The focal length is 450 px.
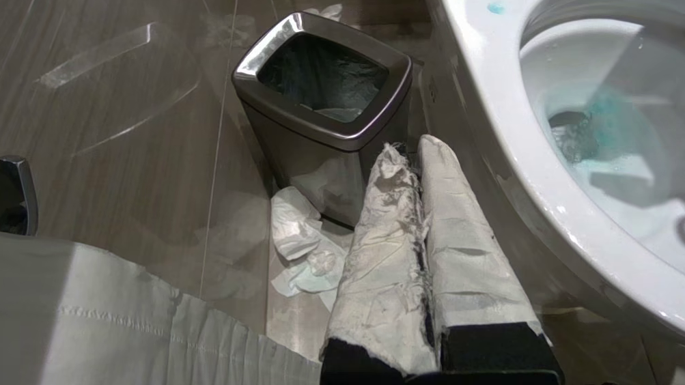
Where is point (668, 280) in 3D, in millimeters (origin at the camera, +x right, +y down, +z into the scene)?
(260, 70, 342)

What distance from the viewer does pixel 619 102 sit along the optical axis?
602 mm

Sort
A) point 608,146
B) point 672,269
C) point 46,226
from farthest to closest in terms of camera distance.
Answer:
point 608,146
point 672,269
point 46,226

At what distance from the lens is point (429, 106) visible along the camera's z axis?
94.5cm

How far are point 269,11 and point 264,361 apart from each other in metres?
0.826

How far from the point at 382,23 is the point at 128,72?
2.708ft

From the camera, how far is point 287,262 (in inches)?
32.77

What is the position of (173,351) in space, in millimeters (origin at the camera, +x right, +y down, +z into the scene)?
(-84, 79, 230)

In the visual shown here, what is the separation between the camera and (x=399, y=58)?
2.090ft

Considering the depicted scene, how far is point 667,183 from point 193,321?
0.569 m

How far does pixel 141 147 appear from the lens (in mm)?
426

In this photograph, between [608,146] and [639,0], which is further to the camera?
[608,146]

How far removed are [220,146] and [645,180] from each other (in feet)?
1.863

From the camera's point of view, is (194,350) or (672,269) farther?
(672,269)

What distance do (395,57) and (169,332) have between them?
1.705ft

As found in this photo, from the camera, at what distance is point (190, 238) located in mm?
518

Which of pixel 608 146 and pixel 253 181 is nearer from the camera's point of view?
pixel 608 146

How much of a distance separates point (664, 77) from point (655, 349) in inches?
17.88

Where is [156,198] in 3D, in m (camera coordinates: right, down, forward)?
(-0.180, 0.005, 0.446)

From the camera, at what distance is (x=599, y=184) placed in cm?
56.9

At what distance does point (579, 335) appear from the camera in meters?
0.734

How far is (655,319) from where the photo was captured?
33.6 centimetres

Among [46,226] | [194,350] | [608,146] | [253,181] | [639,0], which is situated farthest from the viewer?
[253,181]
